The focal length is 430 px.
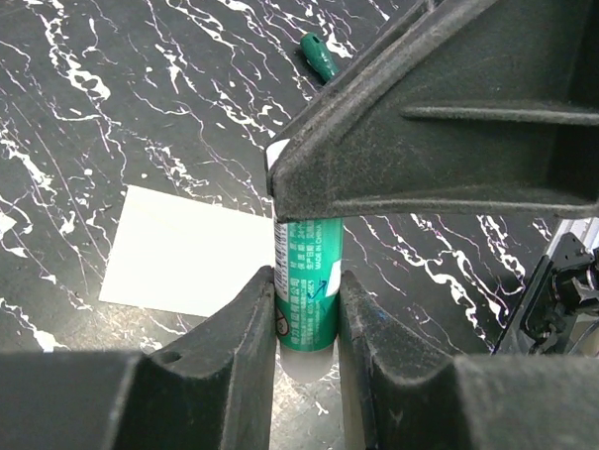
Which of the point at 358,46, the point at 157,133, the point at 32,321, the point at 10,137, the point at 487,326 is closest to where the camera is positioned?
the point at 32,321

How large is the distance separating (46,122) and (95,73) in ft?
0.242

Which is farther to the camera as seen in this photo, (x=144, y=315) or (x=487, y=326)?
(x=487, y=326)

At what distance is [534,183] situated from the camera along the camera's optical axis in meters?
0.112

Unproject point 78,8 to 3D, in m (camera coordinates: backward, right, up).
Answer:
(-0.456, -0.233, 0.229)

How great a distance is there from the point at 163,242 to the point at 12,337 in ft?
0.453

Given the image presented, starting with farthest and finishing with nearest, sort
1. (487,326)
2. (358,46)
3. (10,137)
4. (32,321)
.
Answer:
(358,46), (487,326), (10,137), (32,321)

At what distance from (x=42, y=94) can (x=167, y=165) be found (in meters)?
0.131

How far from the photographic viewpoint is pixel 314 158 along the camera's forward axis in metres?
0.098

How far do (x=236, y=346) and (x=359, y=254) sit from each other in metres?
0.412

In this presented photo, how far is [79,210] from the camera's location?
388 mm

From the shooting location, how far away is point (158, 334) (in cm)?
37.8

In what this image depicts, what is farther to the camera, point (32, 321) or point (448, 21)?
point (32, 321)

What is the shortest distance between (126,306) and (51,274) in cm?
6.5

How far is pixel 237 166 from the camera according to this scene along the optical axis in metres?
0.464

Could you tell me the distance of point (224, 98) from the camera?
48.6cm

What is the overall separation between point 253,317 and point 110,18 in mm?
483

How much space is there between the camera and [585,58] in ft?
0.319

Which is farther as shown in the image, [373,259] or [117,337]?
[373,259]

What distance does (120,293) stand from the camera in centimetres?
37.7

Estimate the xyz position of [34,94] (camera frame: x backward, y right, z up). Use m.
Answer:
(-0.407, -0.250, 0.123)

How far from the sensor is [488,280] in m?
0.546

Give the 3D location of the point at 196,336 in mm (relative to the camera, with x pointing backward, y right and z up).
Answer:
(-88, -21, -23)
